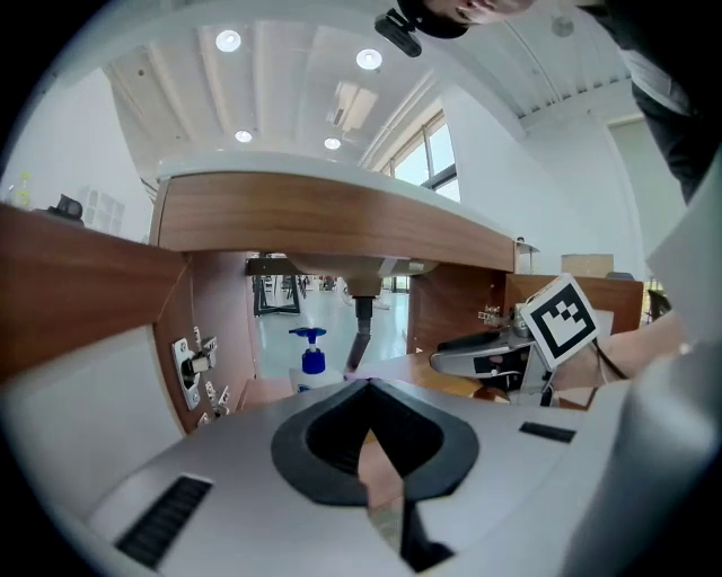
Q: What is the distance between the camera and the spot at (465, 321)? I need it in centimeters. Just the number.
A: 42.6
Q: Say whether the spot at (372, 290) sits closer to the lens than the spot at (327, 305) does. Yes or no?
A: yes
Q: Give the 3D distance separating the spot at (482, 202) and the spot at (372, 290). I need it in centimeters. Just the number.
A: 282.0
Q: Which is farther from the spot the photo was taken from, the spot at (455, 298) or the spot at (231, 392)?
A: spot at (455, 298)
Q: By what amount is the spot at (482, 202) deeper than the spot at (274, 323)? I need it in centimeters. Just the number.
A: 72.9
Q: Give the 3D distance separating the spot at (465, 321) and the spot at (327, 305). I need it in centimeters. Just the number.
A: 220.1
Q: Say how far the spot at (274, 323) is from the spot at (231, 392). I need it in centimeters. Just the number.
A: 124.7
